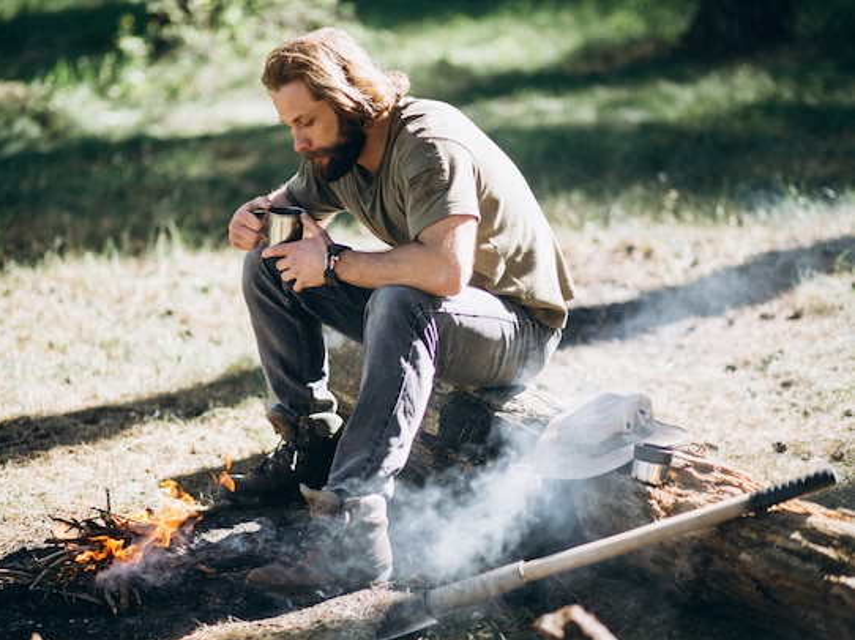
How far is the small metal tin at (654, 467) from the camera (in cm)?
359.0
